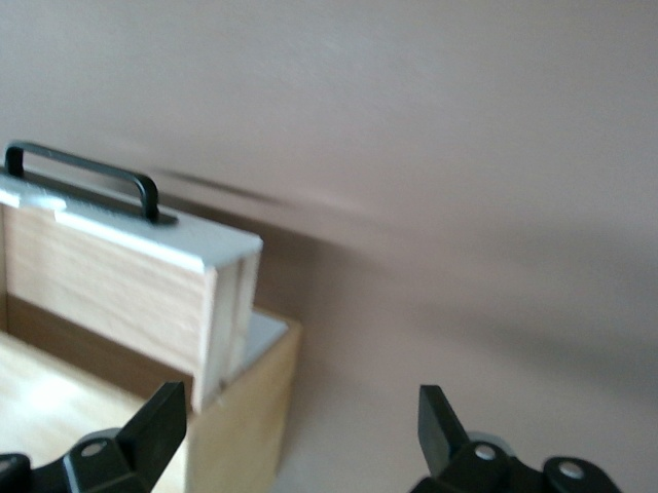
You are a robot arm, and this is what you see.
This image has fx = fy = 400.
Is the drawer near column 123, row 277 further left than the gripper is? (Y/N) -> Y.
Would the hand remain short of the drawer near column 123, row 277 following a 4 inches forward move along its axis? (Y/N) -> Y.
on the wrist cam picture how far up or down is the drawer near column 123, row 277 from where the fingers aim
Answer in inches. Reply in plain English. -> In the gripper frame, the vertical correction needed to align with the drawer near column 123, row 277 is 0.3 inches up.
